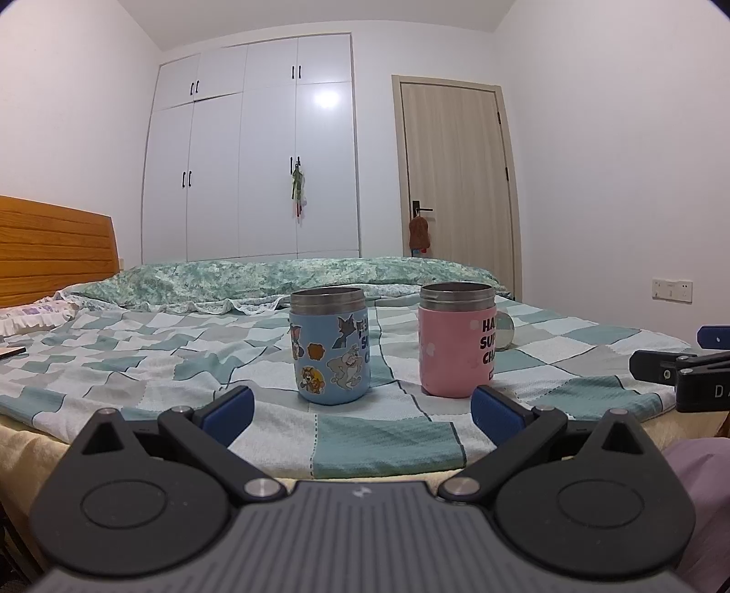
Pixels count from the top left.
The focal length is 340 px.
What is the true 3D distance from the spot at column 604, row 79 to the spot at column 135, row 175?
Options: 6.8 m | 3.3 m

3.3 m

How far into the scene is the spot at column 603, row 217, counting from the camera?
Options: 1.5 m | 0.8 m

1.5 m

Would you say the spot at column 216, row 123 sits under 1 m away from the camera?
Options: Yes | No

No

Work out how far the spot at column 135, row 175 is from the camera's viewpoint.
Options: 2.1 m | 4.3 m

2.1 m

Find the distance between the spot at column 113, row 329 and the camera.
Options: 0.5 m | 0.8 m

0.8 m

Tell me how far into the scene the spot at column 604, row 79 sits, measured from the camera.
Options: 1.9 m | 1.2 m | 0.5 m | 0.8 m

1.2 m

